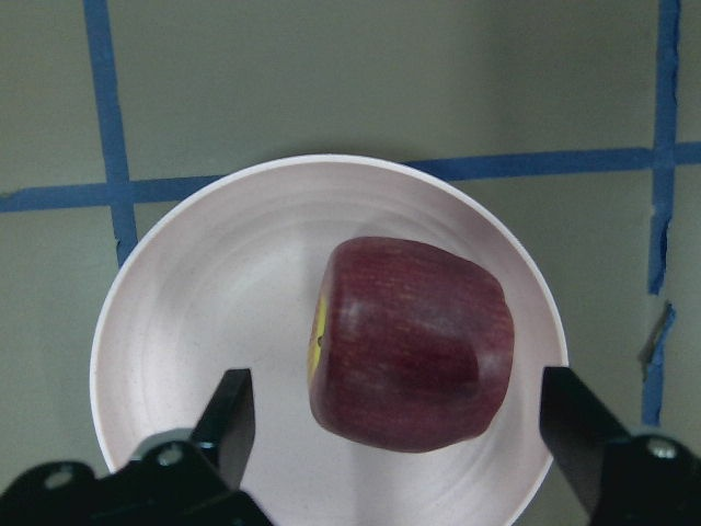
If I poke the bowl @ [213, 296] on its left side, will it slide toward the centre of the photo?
yes
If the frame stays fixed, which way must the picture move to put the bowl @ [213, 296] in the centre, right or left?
right
